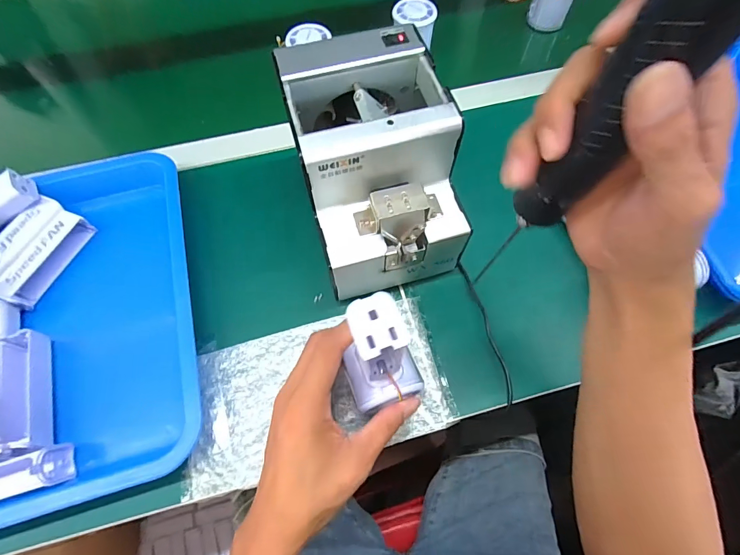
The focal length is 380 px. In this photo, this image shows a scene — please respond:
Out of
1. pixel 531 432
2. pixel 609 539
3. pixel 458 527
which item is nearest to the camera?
pixel 609 539

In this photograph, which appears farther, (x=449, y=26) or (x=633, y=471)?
(x=449, y=26)

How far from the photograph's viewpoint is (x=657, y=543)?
241mm

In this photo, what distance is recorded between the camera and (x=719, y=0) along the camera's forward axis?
0.128 metres

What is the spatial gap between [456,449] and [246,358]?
1.282ft

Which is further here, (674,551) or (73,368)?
(73,368)

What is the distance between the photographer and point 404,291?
1.250 ft

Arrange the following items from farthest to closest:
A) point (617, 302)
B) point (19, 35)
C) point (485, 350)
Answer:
point (19, 35), point (485, 350), point (617, 302)

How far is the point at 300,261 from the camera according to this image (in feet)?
1.374

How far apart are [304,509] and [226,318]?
0.649ft

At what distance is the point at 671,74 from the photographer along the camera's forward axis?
0.139 meters

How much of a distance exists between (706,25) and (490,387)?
10.91 inches

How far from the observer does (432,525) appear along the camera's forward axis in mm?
488

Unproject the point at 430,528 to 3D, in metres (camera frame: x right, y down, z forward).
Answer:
(0.077, 0.323, 0.487)

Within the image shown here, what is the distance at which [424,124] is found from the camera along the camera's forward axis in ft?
0.923

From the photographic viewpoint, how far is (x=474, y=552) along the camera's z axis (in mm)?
454

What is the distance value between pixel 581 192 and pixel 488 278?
180mm

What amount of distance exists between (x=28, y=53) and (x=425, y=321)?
1.037 meters

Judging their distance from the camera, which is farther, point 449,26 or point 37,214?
point 449,26

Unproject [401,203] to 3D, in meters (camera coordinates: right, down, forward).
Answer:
(0.025, -0.059, 0.302)

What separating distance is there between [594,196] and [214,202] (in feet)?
1.238

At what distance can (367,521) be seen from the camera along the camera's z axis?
522mm

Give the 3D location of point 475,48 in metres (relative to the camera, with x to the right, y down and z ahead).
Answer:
(0.255, -0.556, 0.919)
